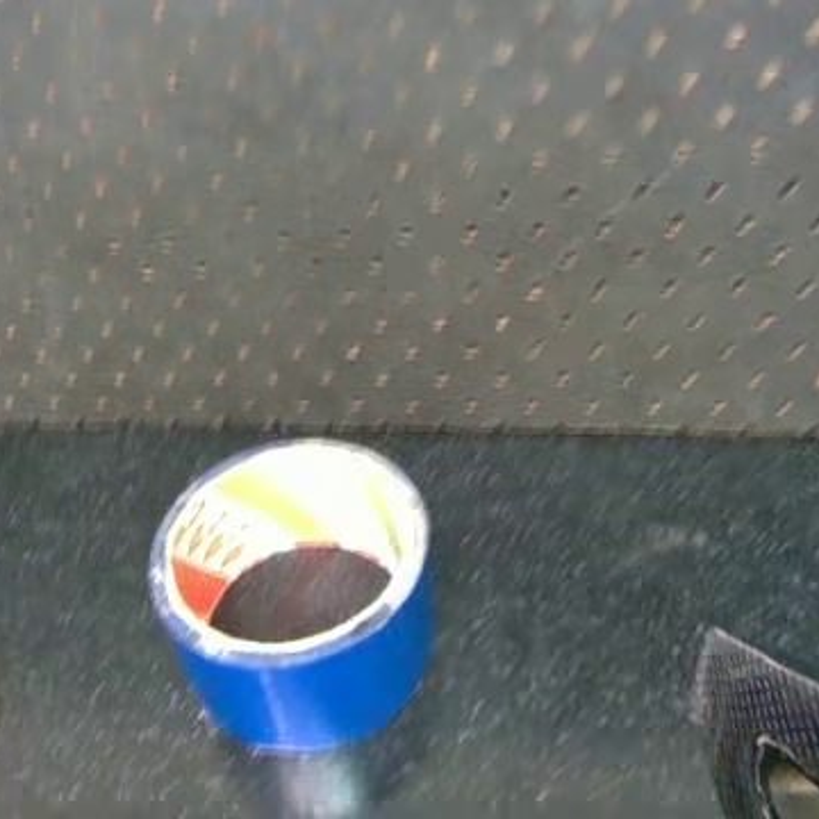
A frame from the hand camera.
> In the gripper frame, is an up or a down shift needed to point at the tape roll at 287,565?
down
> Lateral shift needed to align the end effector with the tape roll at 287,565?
0.025 m to the left
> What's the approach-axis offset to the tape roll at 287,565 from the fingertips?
0.148 m
